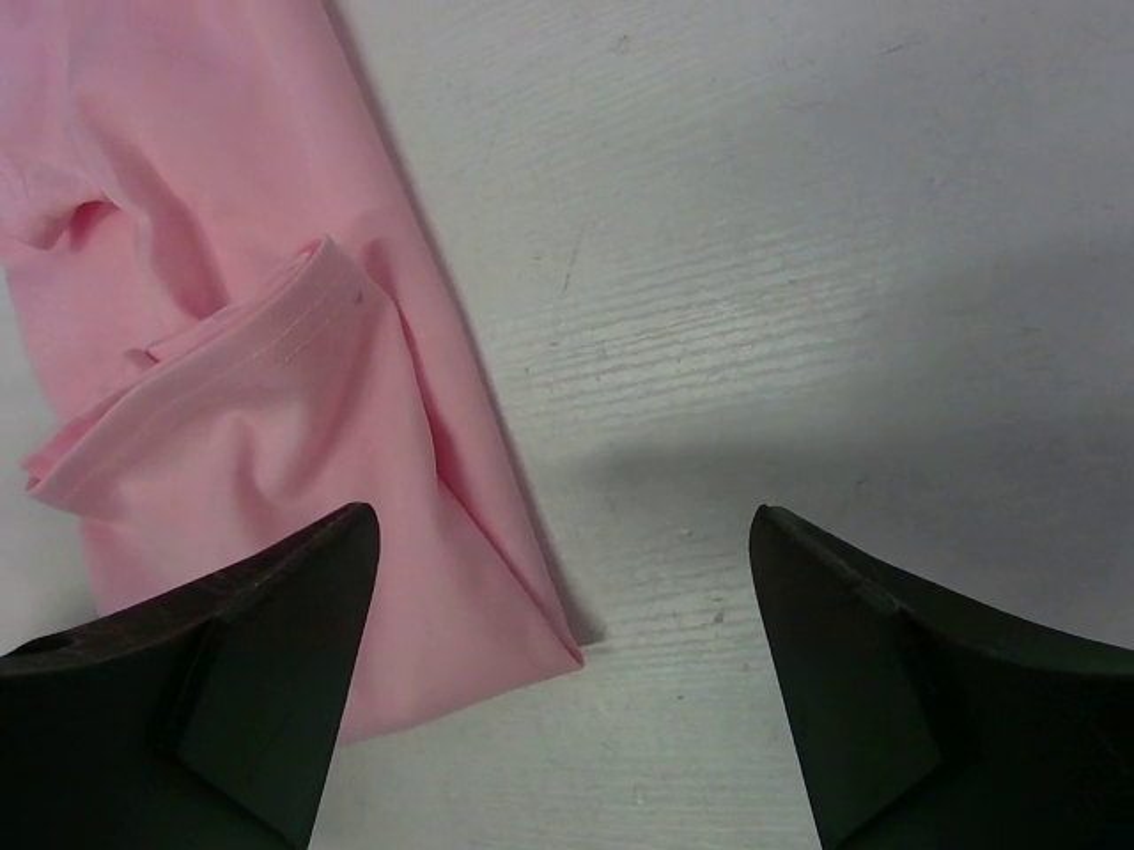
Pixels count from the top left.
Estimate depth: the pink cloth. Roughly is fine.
206 mm, roughly.

